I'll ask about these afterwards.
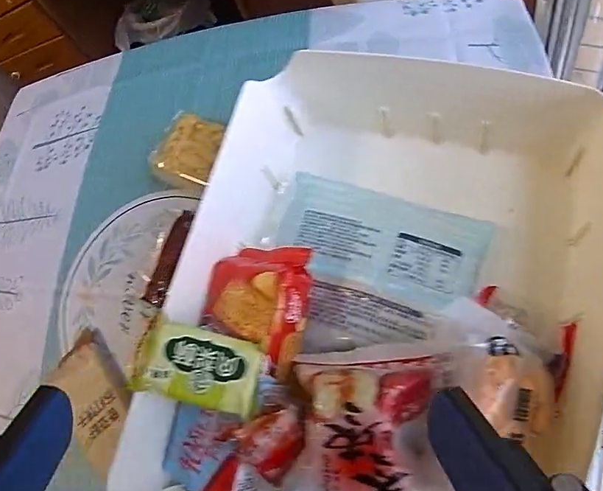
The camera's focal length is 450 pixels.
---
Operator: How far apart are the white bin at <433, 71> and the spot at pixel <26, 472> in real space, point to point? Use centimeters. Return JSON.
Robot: {"estimate_cm": 29.5}
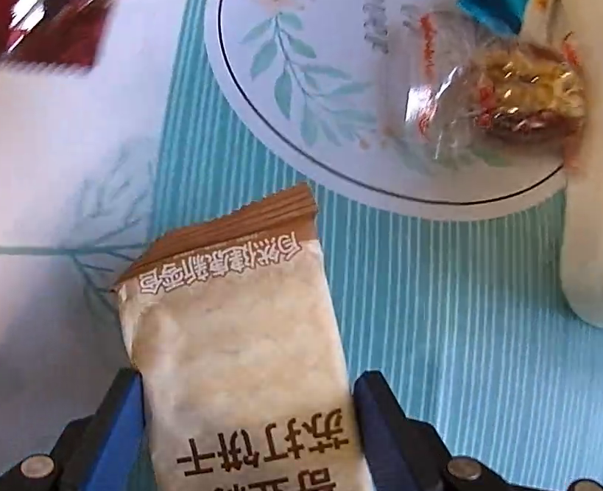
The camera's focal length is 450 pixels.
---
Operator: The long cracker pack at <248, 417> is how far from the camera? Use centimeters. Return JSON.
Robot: {"estimate_cm": 10.6}
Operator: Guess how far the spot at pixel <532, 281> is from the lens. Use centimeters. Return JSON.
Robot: {"estimate_cm": 17.2}
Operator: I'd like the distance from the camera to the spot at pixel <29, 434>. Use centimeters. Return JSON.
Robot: {"estimate_cm": 15.9}
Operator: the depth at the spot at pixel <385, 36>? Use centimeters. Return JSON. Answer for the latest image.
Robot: {"estimate_cm": 19.4}
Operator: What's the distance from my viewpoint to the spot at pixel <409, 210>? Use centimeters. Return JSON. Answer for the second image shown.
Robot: {"estimate_cm": 17.8}
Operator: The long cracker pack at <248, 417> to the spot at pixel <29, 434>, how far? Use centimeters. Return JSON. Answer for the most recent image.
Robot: {"estimate_cm": 12.5}
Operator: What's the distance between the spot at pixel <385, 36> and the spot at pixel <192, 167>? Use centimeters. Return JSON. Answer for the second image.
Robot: {"estimate_cm": 10.9}
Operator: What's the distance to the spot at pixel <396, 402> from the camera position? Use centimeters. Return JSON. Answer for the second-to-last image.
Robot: {"estimate_cm": 20.7}
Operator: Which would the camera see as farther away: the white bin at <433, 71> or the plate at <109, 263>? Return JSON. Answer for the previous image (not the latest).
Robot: {"estimate": "plate"}
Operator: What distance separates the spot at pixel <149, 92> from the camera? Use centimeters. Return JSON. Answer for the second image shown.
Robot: {"estimate_cm": 19.0}
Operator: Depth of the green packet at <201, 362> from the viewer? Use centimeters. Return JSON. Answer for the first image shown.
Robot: {"estimate_cm": 23.1}
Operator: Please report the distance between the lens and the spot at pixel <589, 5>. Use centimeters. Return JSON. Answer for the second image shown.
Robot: {"estimate_cm": 15.8}
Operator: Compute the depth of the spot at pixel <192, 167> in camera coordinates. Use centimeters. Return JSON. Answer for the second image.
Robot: {"estimate_cm": 18.2}
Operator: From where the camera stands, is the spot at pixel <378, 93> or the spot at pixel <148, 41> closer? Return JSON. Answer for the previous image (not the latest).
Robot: {"estimate": "spot at pixel <378, 93>"}
